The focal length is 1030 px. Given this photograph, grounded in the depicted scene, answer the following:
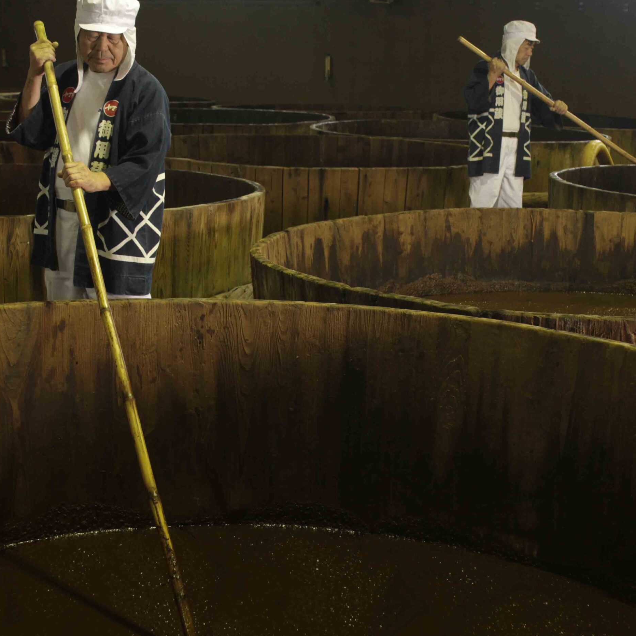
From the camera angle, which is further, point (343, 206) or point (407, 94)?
point (407, 94)

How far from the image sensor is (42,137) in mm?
3101

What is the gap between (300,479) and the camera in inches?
102

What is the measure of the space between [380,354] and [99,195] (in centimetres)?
104

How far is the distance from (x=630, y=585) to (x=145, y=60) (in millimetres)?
13256

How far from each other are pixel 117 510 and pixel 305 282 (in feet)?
2.59

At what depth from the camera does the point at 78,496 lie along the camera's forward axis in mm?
2561

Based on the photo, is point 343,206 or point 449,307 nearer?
point 449,307

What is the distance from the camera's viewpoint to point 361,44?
13134mm

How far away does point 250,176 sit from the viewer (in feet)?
16.8

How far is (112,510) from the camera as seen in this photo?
257 centimetres

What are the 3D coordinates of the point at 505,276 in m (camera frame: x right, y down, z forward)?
(0.85, -0.19, 4.66)

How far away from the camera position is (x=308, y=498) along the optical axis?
2600 mm

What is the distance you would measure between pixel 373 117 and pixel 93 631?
380 inches

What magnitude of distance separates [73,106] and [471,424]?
1546 mm

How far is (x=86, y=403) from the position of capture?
251cm

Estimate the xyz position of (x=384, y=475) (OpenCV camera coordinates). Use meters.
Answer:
(0.17, 0.39, 2.55)

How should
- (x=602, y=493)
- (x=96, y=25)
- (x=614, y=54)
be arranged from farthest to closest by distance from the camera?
1. (x=614, y=54)
2. (x=96, y=25)
3. (x=602, y=493)

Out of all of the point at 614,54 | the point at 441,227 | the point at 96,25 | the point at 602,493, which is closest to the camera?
the point at 602,493

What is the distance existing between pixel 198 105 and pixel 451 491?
9285 mm

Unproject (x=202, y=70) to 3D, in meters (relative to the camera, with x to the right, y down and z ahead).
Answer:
(-1.60, -3.42, 14.15)

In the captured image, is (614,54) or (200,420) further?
(614,54)

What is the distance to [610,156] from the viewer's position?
7.76 metres
